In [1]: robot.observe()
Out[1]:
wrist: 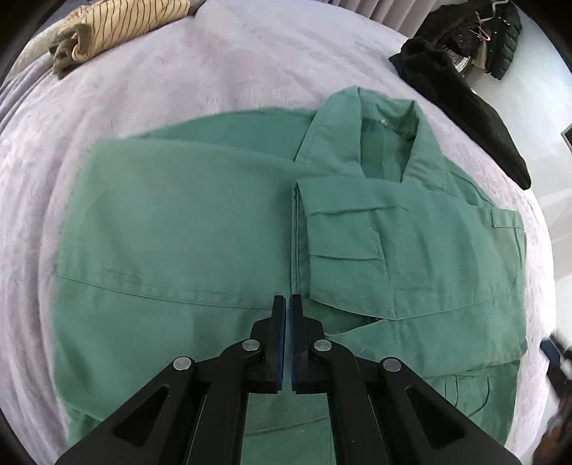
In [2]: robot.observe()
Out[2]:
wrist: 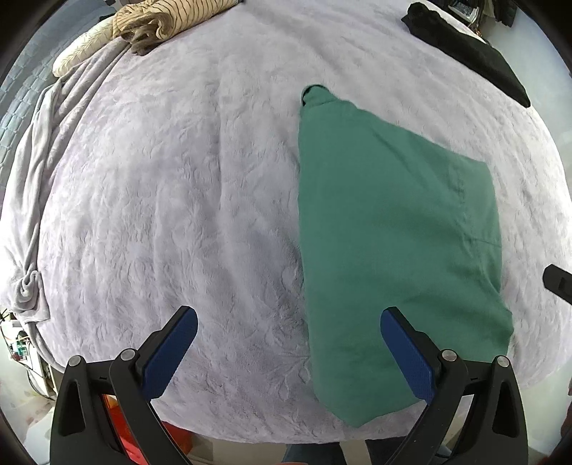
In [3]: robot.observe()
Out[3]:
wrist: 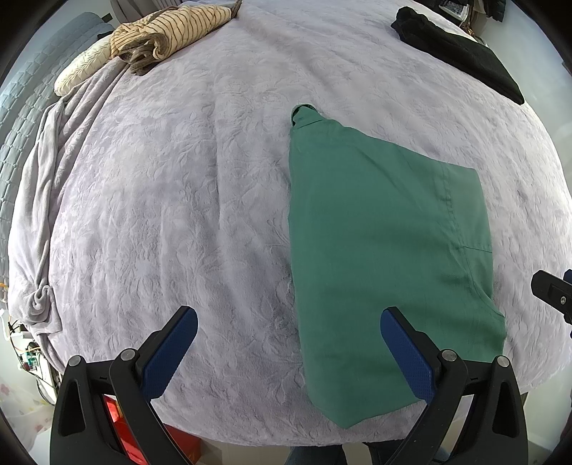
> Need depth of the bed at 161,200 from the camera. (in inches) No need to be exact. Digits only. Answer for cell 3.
12
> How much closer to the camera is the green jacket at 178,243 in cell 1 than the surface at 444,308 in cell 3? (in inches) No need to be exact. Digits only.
2
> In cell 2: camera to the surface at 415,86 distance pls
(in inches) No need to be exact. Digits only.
11
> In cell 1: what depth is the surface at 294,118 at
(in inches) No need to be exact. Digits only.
7
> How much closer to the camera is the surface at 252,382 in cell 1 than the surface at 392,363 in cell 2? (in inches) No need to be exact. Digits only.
4
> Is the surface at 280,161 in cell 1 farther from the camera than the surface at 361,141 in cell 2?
no
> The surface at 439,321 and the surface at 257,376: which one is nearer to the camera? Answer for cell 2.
surface at 439,321
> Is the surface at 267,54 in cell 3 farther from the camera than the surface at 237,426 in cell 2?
yes
